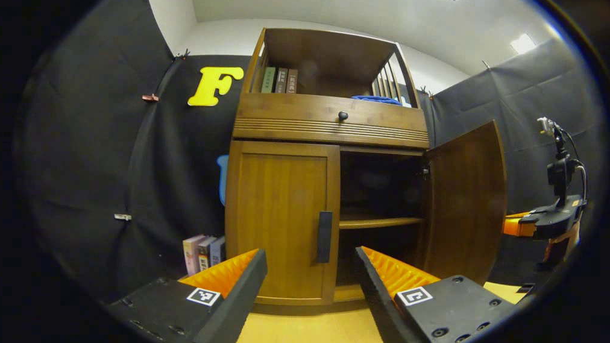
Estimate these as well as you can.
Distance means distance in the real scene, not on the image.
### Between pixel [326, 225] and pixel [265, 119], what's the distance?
Around 34 cm

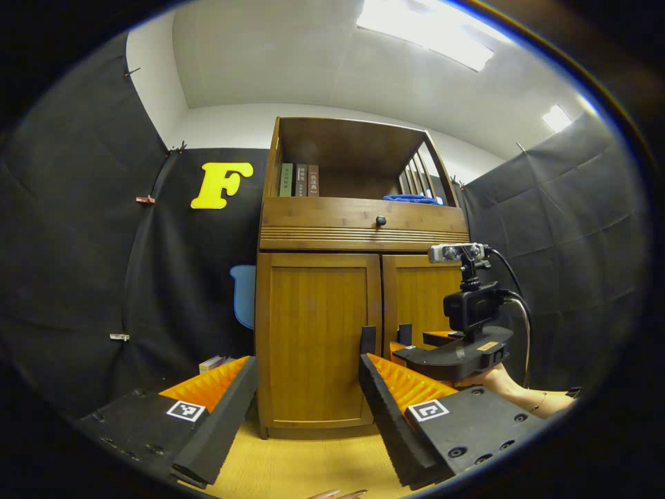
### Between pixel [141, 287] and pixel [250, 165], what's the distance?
Around 87 cm

